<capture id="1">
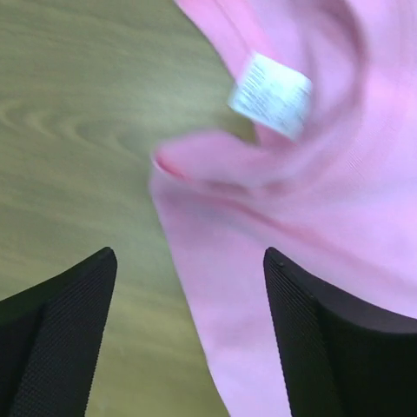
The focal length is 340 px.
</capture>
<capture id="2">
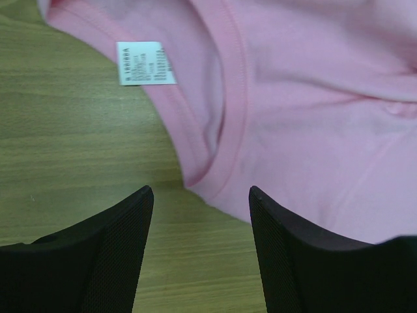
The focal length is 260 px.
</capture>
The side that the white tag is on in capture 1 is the right.
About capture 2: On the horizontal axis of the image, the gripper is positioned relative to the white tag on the right.
